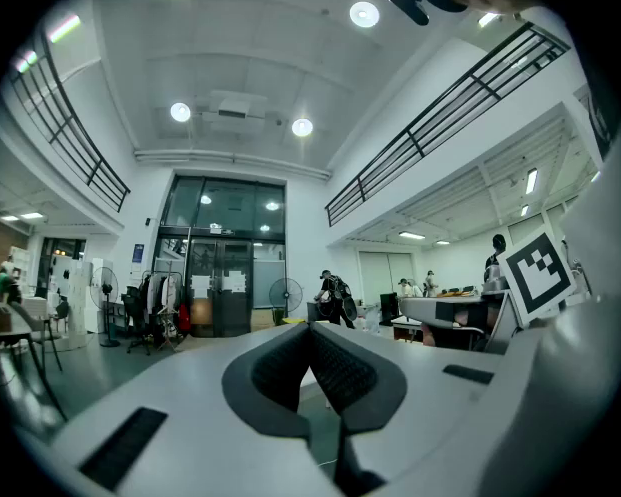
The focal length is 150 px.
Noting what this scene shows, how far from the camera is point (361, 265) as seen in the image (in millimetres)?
5292

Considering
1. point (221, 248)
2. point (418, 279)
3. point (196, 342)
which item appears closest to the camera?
point (196, 342)

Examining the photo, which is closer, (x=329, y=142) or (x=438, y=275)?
(x=329, y=142)

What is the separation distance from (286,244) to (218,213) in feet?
7.51

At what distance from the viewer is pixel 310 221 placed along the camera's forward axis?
4.84 meters

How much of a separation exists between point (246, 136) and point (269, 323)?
17.802 ft

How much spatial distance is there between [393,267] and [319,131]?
5.81 metres

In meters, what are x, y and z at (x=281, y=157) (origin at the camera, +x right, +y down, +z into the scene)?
(-0.967, -3.066, 4.609)

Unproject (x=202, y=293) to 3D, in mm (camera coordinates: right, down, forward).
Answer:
(-2801, 1172, 3364)

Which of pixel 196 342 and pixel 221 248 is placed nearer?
pixel 196 342

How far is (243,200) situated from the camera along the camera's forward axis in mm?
4510

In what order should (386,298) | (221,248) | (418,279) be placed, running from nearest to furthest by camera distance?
(221,248)
(386,298)
(418,279)

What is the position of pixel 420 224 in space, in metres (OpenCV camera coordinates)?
(3.245, -0.710, 3.898)

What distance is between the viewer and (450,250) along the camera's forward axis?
215.05 inches

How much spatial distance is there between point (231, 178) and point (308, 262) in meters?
3.77

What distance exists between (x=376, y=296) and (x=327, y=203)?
12.621 feet

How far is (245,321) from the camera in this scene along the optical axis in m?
3.60

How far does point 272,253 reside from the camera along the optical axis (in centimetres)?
439.6

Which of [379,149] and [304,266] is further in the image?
[304,266]

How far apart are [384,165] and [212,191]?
16.192 ft

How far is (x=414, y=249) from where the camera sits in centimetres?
669.2

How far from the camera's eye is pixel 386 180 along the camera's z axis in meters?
2.98

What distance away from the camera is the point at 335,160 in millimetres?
4743
